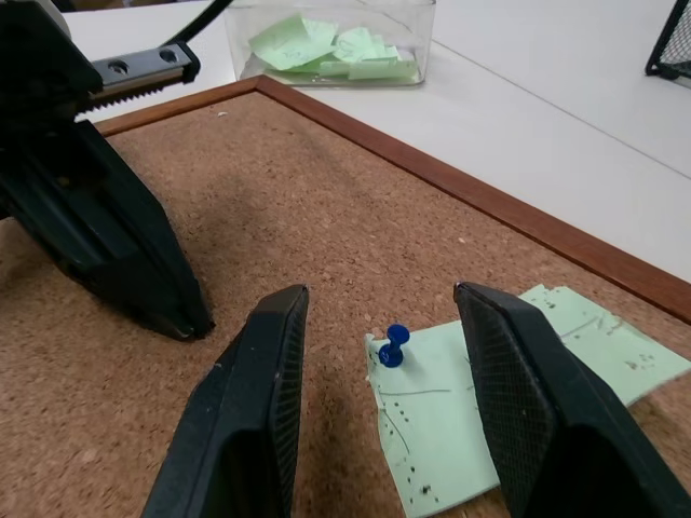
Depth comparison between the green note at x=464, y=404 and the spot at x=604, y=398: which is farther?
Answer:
green note at x=464, y=404
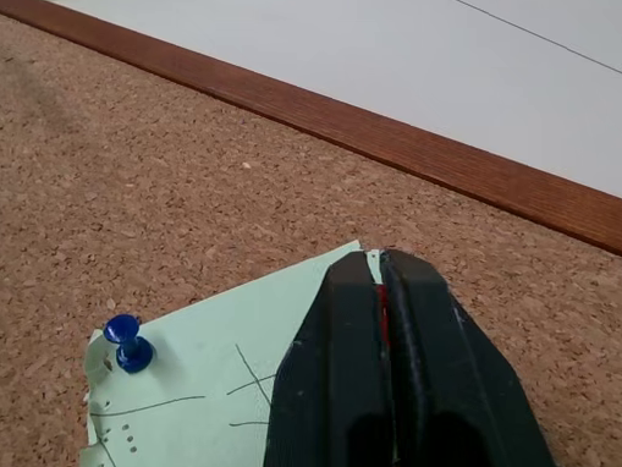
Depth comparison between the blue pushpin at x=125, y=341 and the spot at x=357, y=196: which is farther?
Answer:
spot at x=357, y=196
